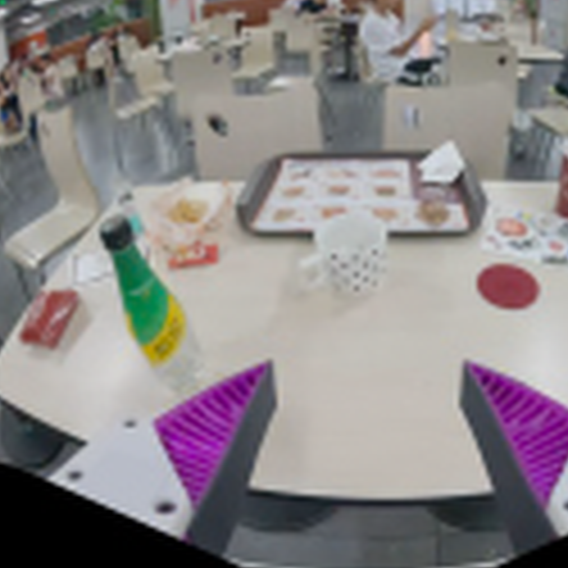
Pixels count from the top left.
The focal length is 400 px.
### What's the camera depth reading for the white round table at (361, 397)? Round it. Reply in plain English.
Estimated at 16 in.

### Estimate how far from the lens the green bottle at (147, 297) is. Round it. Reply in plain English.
Close to 14 in.

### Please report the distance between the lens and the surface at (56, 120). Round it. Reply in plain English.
It's roughly 48 in from the lens.

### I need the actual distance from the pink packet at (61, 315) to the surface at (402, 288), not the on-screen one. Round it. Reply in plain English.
It comes to 20 in.

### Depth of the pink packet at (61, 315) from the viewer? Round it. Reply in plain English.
Somewhere near 21 in.

